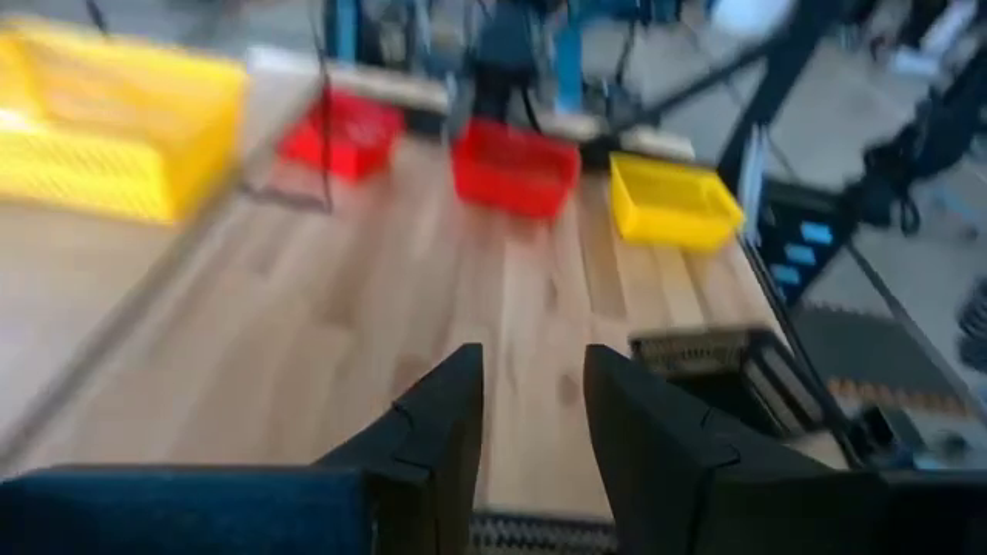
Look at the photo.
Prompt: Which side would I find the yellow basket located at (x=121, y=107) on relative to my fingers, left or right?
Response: left

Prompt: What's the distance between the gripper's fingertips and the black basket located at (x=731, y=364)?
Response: 43.9 centimeters

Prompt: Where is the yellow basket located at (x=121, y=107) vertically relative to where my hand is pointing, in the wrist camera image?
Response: up: 5.3 centimeters

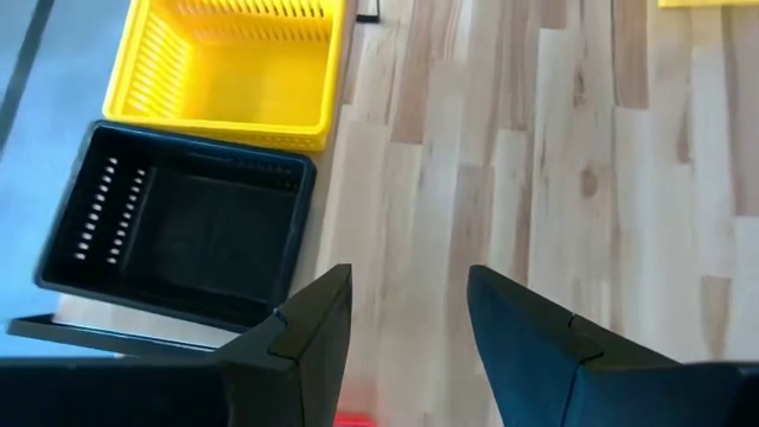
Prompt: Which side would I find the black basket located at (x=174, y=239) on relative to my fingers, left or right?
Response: left

